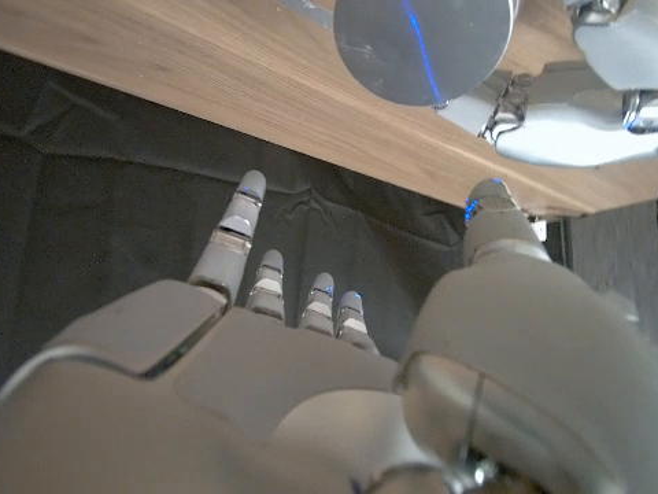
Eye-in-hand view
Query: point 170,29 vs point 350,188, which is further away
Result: point 350,188
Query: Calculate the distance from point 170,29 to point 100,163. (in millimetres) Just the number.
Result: 207
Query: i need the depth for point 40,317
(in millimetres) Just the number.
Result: 375
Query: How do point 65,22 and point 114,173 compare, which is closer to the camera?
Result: point 65,22
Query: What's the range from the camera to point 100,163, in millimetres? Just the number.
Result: 421
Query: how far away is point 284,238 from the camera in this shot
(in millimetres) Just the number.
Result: 513
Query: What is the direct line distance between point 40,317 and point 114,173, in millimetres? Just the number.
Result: 194
